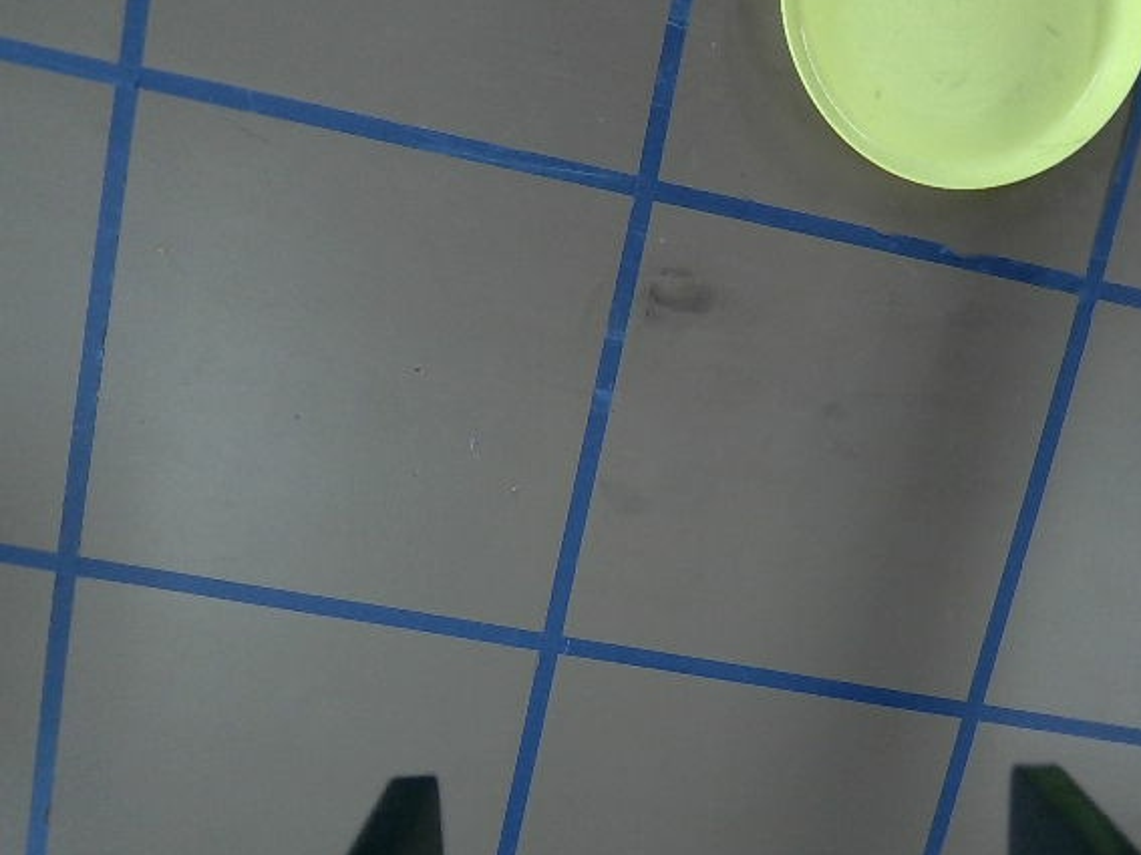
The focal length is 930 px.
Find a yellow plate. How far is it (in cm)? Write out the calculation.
Position in the image: (962, 73)
Endpoints: (801, 75), (1135, 75)
Size in pixels = 1135 − 801 = 334 px
Real size ≈ 16.4 cm
Distance from the camera = focal length × real size ÷ size in pixels = 930 × 16.4 ÷ 334 = 45.7 cm
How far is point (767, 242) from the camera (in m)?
0.464
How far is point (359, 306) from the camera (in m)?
0.453
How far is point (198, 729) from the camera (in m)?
0.484
